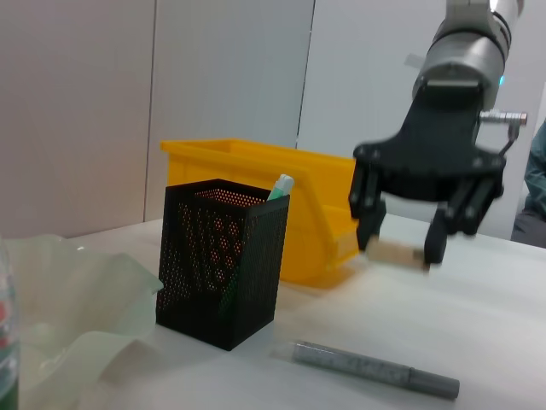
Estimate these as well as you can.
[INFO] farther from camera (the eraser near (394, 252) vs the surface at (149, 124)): the surface at (149, 124)
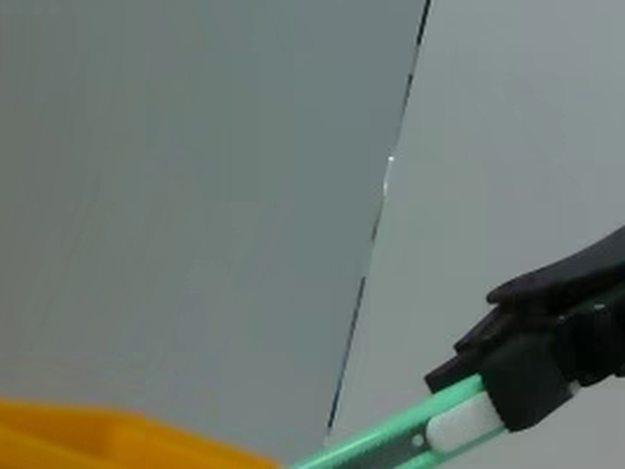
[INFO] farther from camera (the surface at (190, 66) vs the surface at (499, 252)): the surface at (499, 252)
